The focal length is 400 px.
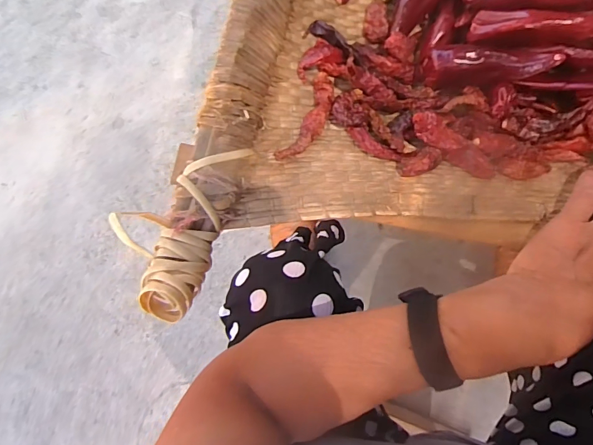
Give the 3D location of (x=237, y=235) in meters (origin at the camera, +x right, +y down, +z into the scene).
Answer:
(-0.116, 0.026, 0.782)

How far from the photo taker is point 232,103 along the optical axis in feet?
0.829

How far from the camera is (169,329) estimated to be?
76.9cm

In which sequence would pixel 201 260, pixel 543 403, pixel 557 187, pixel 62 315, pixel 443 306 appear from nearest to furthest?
pixel 201 260 → pixel 443 306 → pixel 557 187 → pixel 543 403 → pixel 62 315

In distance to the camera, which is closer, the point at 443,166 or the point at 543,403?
the point at 443,166

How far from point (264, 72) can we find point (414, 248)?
1.908ft

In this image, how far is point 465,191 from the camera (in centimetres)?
29.4

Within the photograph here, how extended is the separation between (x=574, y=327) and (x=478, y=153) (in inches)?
5.02

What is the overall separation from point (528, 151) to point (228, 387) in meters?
0.277

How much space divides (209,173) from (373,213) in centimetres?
11.5

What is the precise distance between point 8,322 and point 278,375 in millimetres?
722

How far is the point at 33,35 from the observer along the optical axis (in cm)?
77.1

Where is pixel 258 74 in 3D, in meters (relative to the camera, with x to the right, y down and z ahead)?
(-0.025, -0.099, 0.264)

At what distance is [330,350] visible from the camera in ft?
0.894

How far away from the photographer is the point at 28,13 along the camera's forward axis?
2.543ft

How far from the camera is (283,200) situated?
26.9 cm

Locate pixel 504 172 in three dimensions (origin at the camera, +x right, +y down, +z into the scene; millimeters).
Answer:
(155, -37, 296)

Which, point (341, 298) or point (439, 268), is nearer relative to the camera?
point (341, 298)

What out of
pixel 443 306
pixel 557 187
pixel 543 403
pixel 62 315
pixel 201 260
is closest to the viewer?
pixel 201 260

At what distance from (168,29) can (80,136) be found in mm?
276

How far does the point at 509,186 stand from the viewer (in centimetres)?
29.9

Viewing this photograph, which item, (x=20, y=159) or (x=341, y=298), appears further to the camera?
(x=20, y=159)

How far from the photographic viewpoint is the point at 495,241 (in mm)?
290
